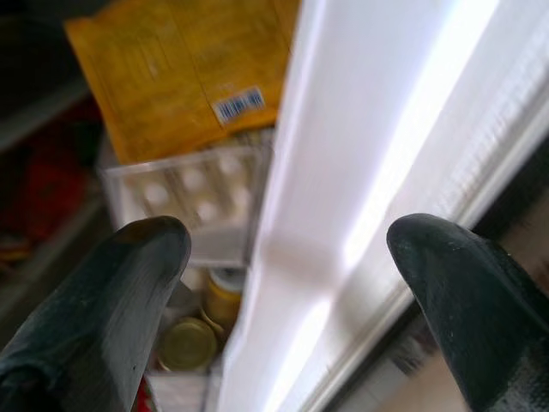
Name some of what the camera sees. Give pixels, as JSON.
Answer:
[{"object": "clear plastic egg tray", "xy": [184, 202]}]

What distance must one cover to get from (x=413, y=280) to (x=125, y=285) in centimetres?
7.0

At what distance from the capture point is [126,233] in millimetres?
79

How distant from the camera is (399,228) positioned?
0.096m

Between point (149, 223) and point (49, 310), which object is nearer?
point (49, 310)

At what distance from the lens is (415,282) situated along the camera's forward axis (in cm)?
9.0

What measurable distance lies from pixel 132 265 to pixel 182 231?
0.032 meters

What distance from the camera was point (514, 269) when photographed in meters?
0.064

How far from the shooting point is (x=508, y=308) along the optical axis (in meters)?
0.060

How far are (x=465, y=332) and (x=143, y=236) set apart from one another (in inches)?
2.78

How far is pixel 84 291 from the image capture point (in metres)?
0.061

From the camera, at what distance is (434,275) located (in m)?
0.082

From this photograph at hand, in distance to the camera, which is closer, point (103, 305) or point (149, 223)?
point (103, 305)

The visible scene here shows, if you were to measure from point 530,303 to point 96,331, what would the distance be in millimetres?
70

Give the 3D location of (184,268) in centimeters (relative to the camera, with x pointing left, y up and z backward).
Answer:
(2.8, -2.0, -10.6)

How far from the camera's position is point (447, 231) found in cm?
8.2

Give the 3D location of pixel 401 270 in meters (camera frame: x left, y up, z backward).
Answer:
(-0.035, -0.019, -0.097)
